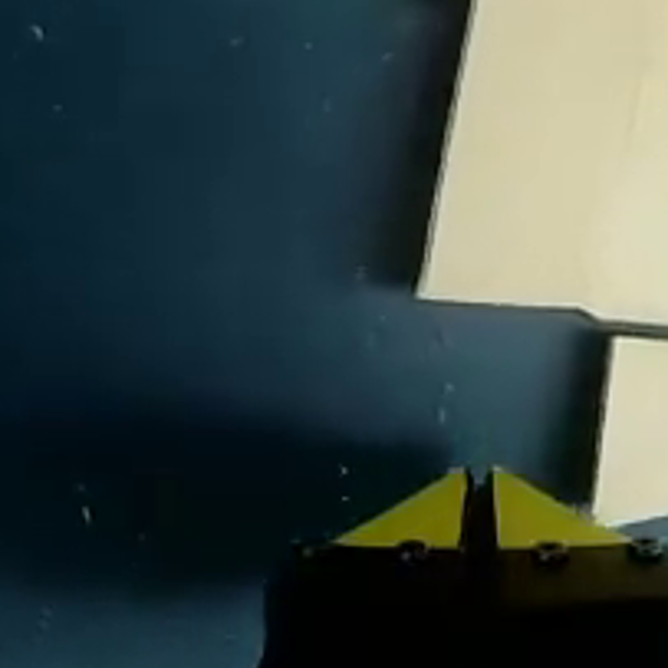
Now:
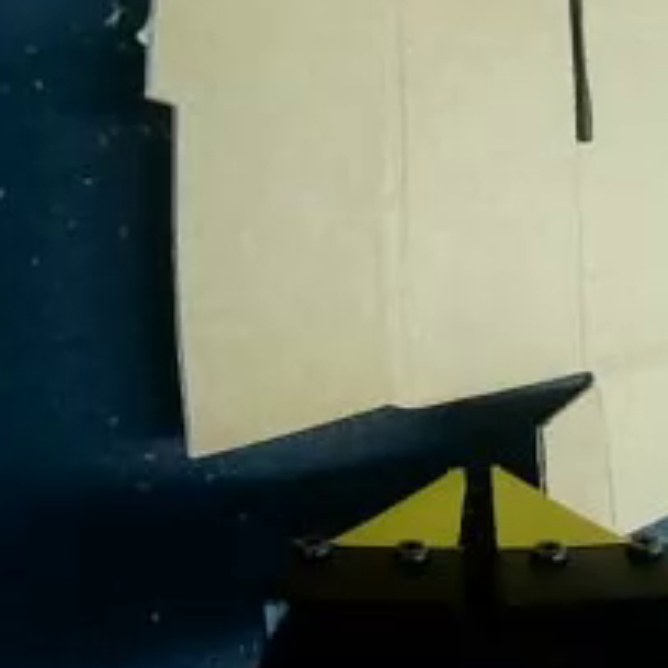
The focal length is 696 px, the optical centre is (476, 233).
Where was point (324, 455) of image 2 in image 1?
[523, 338]
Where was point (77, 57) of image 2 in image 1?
out of view
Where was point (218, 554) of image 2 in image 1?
[412, 408]
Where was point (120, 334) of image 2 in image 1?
[382, 187]
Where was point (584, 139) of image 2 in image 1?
out of view
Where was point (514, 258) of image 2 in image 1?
out of view
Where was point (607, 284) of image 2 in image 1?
out of view
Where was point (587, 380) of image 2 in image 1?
out of view
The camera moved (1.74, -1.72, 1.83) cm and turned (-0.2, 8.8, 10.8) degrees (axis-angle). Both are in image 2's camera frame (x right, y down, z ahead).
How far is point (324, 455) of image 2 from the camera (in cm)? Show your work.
Same point in image 1: (523, 338)
Lens distortion: too large to triangulate
Depth by eye ≈ 10.5 cm
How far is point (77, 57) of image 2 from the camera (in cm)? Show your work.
Same point in image 1: out of view, so can't triangulate
Depth by eye ≈ 8.4 cm
